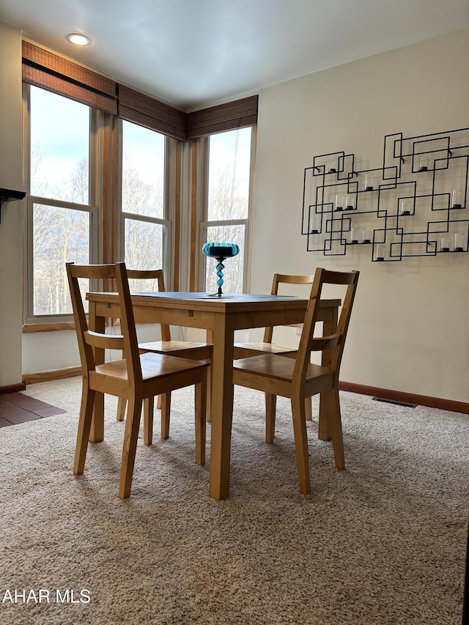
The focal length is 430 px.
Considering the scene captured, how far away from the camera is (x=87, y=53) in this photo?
337 cm

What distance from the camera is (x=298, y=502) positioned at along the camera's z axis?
1642 mm

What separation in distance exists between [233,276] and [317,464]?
254 centimetres

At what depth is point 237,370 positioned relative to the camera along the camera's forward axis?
1.92 meters

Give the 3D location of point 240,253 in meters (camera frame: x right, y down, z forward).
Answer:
(0.06, -0.57, 4.22)

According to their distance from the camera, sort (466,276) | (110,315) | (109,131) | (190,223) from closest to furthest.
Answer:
(110,315)
(466,276)
(109,131)
(190,223)

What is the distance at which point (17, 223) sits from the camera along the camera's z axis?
10.2 ft

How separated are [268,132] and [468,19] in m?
1.63

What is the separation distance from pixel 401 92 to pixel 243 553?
316cm

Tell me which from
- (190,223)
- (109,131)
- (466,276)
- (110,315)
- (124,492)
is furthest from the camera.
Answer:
(190,223)

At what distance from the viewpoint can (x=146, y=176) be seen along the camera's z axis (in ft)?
13.9

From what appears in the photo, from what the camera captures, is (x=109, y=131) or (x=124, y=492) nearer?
(x=124, y=492)

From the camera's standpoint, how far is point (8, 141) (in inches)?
118

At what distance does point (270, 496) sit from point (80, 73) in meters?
3.44

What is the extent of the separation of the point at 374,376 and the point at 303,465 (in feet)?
5.94

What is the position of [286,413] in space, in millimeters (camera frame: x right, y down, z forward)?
(328, 642, 2754)

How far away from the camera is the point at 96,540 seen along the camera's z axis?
136 centimetres

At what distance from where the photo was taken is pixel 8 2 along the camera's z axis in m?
2.71

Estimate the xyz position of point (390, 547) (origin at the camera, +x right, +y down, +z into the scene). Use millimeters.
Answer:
(494, 747, 1378)

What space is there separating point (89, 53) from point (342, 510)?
3.59 m

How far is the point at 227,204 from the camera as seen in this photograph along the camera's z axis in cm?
429

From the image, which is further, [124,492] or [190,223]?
[190,223]
